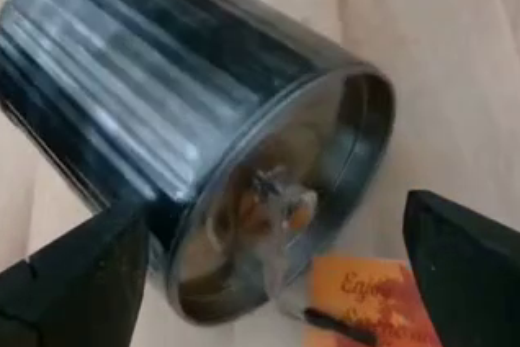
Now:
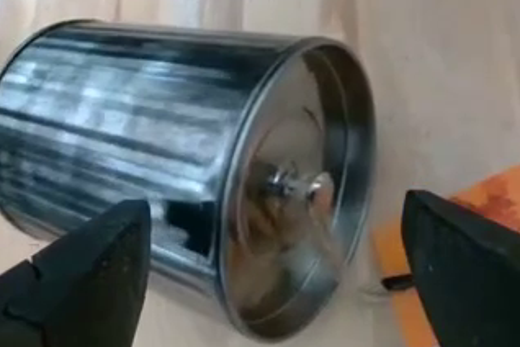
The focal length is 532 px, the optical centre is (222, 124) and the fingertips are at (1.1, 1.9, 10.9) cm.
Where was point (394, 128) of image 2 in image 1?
[383, 40]
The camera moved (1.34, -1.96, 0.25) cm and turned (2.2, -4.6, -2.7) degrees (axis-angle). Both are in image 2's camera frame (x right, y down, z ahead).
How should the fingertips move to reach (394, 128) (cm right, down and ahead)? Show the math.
Same point in image 1: (383, 40)
Lens distortion: small
Corrected for the turn = (383, 40) rotated by (-2.2, 4.6, 2.7) degrees = (433, 68)
Parallax in y = 68 - 128 = -60 px
Pixels from centre = 68 - 124 = -56 px
Depth = (focal length * move down - pixels from centre * move ahead) / parallax = (532 * (-1.96) - (-56) * 0.25) / (-60) = (-1042.72 - (-14)) / (-60) = -1028.72 / (-60) = 17.1 cm
Right of the camera = (x - centre x) * depth / focal length = (394 - 222) * 17.1 / 532 = 5.5 cm
Down from the camera = (y - centre y) * depth / focal length = (128 - 124) * 17.1 / 532 = 0.1 cm
Offset = (right, down, depth) - fingertips = (5.5, 0.1, 17.1) - (1.1, 1.9, 10.9) = (4.4, -1.8, 6.2) cm
Would closing now pinch that exact spot? no
